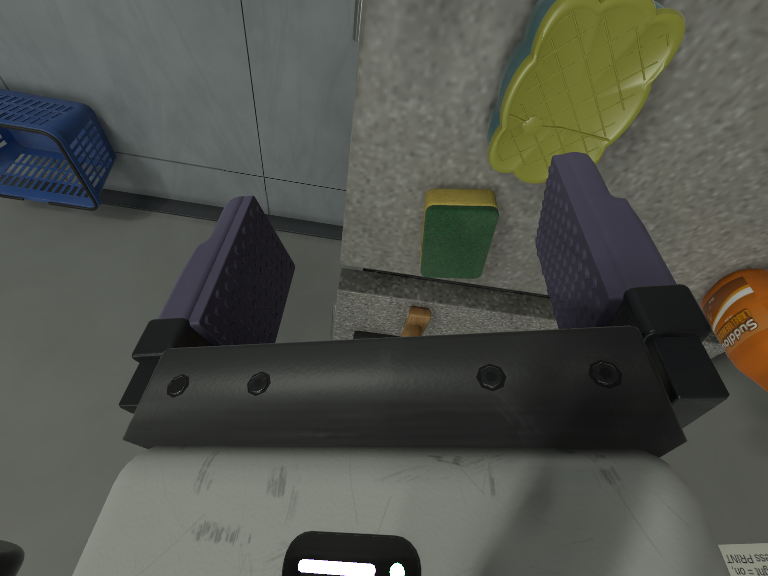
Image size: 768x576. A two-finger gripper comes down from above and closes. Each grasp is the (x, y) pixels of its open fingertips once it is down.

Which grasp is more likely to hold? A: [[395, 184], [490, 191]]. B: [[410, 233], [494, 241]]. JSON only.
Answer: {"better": "B", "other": "finger_hits_object"}

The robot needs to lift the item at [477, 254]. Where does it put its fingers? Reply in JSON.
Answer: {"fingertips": [[411, 229], [496, 231]]}

